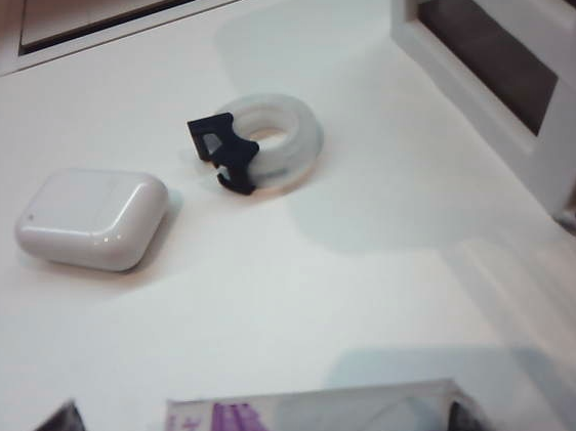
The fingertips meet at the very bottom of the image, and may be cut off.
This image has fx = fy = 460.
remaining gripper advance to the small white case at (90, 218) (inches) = 3.7
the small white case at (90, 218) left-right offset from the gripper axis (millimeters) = left 75
